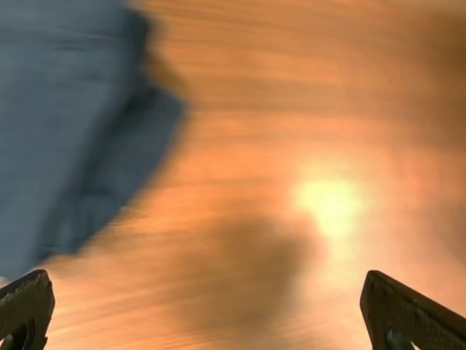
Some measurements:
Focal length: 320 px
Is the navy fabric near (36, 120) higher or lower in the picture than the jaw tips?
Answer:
Higher
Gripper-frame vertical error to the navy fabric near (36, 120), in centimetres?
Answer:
Down: 2.8 centimeters
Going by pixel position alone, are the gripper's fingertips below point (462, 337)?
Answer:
No
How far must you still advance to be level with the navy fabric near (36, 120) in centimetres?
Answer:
25.9 centimeters
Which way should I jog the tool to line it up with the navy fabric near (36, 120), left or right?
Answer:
Left
